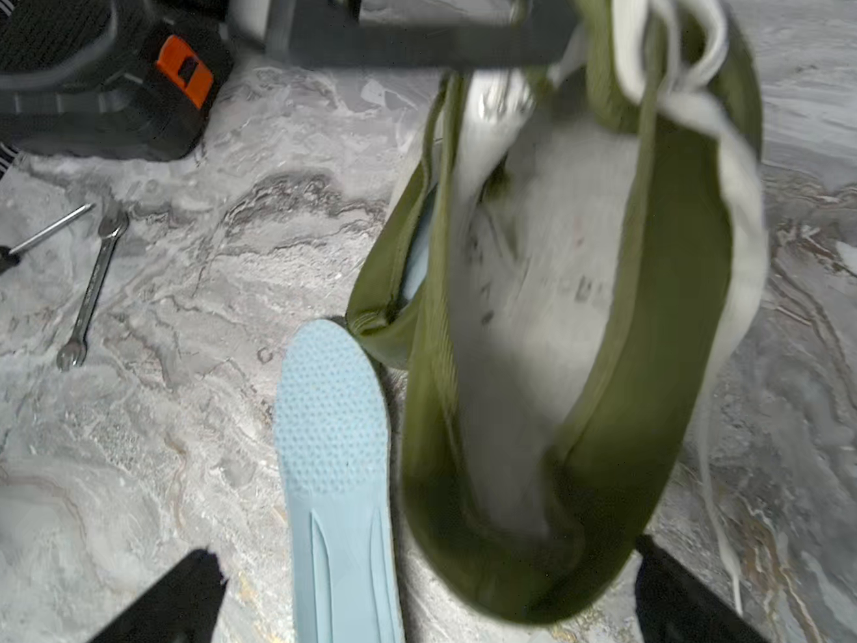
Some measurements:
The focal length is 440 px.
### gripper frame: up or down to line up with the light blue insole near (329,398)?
down

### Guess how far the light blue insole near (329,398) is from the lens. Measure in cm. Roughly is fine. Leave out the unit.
30

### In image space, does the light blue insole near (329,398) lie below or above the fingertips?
above

